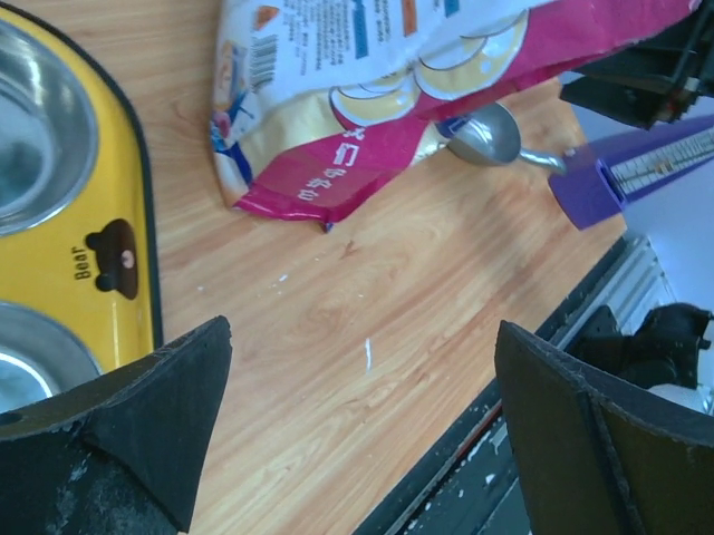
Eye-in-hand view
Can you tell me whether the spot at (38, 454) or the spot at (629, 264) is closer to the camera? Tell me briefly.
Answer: The spot at (38, 454) sits closer.
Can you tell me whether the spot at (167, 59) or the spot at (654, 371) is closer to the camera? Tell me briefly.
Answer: The spot at (167, 59) sits closer.
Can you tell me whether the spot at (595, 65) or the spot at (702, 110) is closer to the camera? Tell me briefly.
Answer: The spot at (595, 65) sits closer.
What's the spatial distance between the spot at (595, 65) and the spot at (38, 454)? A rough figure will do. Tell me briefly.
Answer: They're about 42 cm apart.
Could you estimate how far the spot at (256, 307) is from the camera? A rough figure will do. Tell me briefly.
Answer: It's 39 cm away.
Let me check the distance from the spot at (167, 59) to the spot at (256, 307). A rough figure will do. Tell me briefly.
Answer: They're about 21 cm apart.
